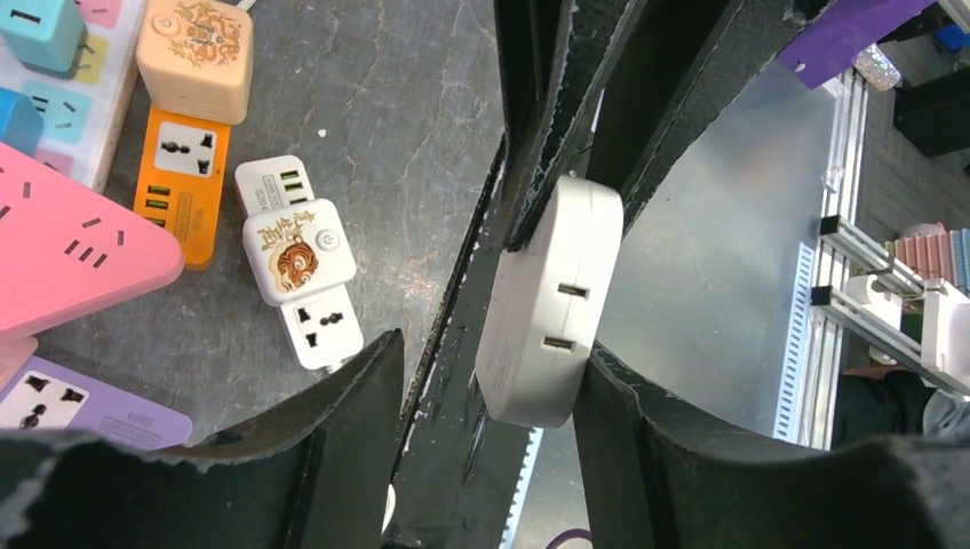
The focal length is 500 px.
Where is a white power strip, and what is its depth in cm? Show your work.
Pixel: (554, 277)
Edges: (513, 422), (580, 179)
Apparent size = sqrt((580 - 513)^2 + (422 - 179)^2) = 252 px
Actual size: about 6.0 cm
Distance = focal length * actual size / apparent size = 500 * 6.0 / 252 = 11.9 cm
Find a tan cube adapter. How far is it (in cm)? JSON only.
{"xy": [197, 31], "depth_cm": 29.6}
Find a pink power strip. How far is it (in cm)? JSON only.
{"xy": [89, 256], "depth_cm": 23.8}
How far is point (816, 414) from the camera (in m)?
0.68
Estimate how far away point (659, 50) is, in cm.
11.2
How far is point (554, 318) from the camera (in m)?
0.11
